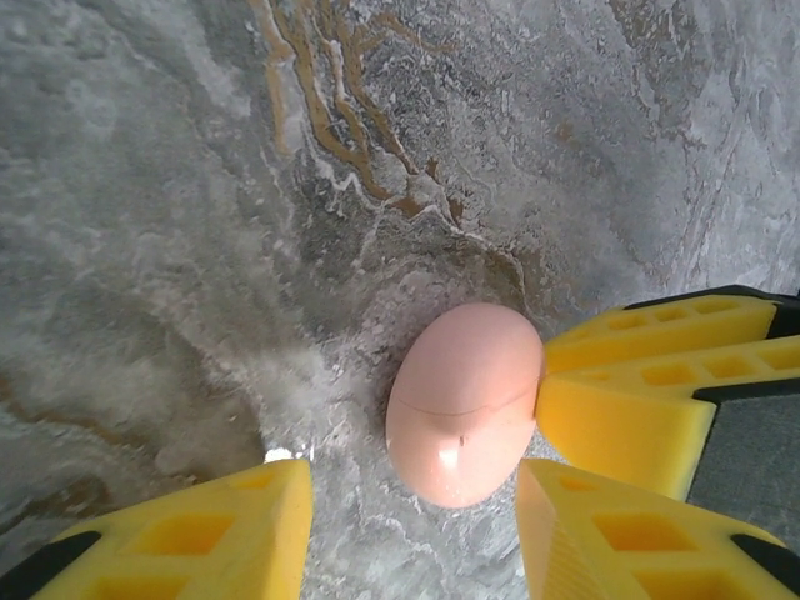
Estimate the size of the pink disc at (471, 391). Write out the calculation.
Actual span ≈ 4.8 cm
Edge pixels: (418, 497), (512, 310)
Span in the image = √((512 − 418)² + (497 − 310)²) = 209 px
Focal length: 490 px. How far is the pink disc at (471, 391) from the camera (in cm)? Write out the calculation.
Distance = focal length × actual span / span in the image = 490 × 4.8 / 209 = 11.3 cm
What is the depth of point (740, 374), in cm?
10.3
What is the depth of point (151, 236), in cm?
7.3
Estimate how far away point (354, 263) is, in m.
0.100
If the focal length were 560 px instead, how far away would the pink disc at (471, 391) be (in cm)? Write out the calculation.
Distance = focal length × actual span / span in the image = 560 × 4.8 / 209 = 12.9 cm
